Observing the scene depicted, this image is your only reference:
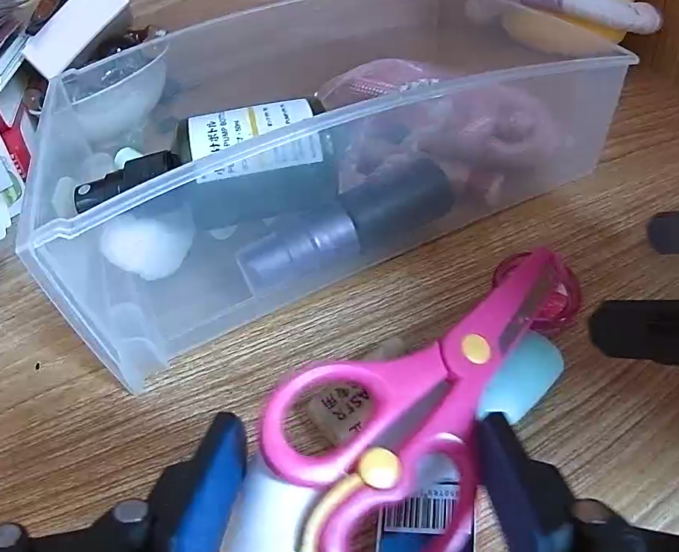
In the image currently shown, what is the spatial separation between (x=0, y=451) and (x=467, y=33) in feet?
1.15

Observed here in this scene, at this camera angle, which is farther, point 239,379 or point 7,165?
point 7,165

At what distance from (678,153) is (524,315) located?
0.712ft

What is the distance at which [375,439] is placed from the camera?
0.10m

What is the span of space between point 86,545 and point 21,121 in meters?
0.28

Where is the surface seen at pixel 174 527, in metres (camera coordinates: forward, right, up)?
(0.070, -0.030, -0.044)

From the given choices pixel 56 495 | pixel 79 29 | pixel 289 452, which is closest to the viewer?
pixel 289 452

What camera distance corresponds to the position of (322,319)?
0.570 ft

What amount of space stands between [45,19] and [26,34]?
0.04 m

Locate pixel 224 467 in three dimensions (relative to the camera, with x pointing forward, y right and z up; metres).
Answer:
(0.094, -0.026, -0.043)

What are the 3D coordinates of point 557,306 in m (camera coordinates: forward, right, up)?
(0.153, 0.079, -0.010)

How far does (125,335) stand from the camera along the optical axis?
14.1 cm

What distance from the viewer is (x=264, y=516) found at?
97 mm

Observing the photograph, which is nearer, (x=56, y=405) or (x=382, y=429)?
(x=382, y=429)

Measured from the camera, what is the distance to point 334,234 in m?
0.16

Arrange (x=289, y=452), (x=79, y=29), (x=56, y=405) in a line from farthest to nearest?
(x=79, y=29) → (x=56, y=405) → (x=289, y=452)

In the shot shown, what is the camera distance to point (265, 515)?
0.10 m

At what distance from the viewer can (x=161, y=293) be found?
13.8cm

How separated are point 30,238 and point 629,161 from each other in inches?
11.61

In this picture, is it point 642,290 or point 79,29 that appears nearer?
point 642,290

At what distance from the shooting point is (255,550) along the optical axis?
0.09m

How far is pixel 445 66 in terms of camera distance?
0.30 metres

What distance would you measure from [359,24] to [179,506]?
0.28 m
